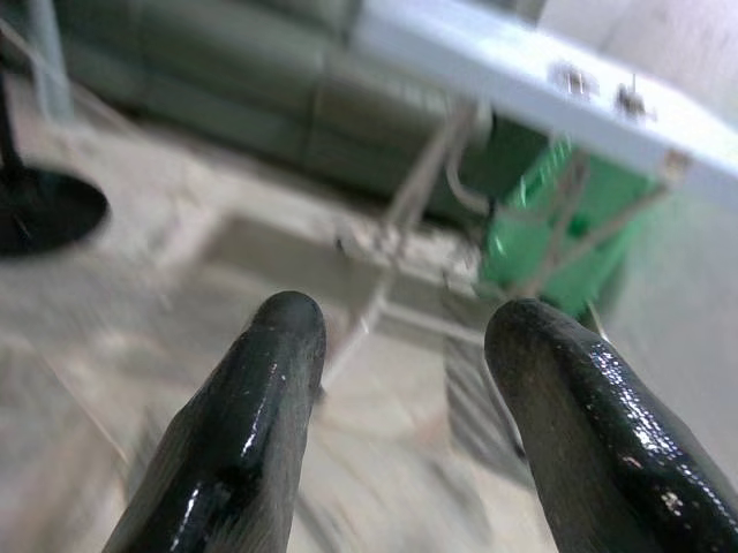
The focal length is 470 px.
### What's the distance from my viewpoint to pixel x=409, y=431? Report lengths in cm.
96.0 cm

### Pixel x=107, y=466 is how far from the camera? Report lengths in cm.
76.5 cm

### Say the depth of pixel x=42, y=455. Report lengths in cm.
75.6 cm

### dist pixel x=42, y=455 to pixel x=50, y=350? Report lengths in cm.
18.5 cm

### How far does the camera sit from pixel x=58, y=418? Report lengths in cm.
78.6 cm

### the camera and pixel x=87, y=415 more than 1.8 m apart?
no

